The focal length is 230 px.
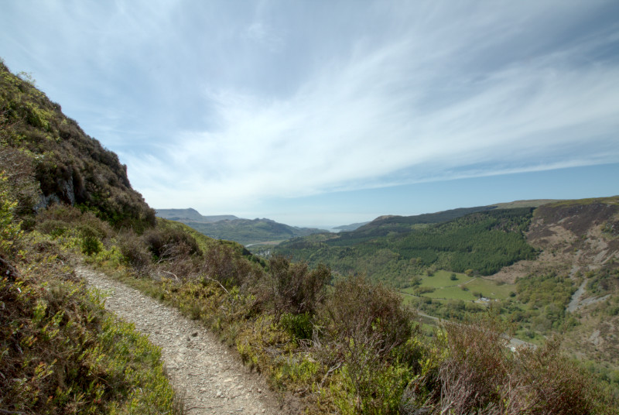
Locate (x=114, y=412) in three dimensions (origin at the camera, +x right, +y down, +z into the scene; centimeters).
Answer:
(-251, 263, 299)

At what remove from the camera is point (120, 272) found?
8.98 meters

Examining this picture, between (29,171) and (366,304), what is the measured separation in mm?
9098

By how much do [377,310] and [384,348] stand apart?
3.92 feet

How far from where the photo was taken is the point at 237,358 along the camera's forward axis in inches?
222

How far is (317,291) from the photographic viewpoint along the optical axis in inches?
326

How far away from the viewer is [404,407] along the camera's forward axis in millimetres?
3559

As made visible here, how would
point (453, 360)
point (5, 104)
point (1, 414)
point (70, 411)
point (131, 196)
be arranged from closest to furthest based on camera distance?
1. point (1, 414)
2. point (70, 411)
3. point (453, 360)
4. point (5, 104)
5. point (131, 196)

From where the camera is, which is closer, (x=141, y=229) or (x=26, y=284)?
(x=26, y=284)

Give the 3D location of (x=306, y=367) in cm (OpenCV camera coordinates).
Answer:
(-8, 346, 505)

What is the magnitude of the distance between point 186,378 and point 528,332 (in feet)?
320

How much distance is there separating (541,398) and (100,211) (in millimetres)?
22837

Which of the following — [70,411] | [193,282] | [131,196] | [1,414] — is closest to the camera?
[1,414]

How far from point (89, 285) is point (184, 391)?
5660 millimetres

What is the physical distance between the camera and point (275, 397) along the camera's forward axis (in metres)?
4.55

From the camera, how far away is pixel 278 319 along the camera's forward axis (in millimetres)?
7070

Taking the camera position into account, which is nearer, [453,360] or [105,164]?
[453,360]

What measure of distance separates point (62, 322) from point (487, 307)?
8.91 m

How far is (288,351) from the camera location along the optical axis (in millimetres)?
5941

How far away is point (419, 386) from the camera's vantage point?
164 inches

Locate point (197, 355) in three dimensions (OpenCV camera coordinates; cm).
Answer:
(-269, 357, 562)

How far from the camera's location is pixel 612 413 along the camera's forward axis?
544 cm

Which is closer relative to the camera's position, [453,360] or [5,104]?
[453,360]
